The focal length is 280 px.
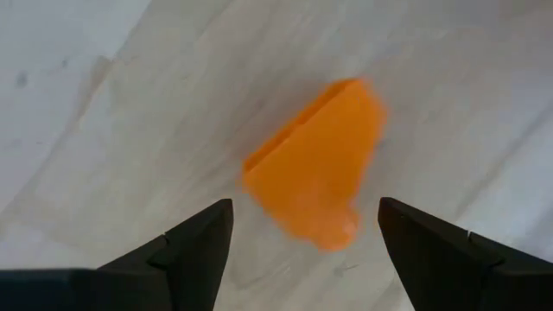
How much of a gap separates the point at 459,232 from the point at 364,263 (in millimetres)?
93

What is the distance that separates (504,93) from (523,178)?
51mm

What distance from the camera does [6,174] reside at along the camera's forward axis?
0.418 ft

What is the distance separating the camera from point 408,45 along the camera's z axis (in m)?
0.13

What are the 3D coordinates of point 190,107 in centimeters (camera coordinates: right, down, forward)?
(-4.1, -2.4, 13.0)

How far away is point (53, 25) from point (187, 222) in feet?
0.35

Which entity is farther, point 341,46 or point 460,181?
point 460,181

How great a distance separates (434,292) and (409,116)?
0.09 meters

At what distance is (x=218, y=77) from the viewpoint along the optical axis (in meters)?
0.13

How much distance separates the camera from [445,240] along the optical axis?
0.228 ft

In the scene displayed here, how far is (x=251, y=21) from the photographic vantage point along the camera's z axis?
0.408 ft

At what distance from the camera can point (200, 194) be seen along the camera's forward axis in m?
0.14

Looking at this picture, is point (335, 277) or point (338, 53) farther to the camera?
point (335, 277)

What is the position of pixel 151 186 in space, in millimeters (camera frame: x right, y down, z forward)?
(-62, 14, 136)

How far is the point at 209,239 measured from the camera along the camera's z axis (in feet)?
0.26

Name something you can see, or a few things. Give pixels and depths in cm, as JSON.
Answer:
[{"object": "small orange block", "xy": [315, 173], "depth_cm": 12.5}]

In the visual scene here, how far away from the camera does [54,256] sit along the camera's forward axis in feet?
0.45
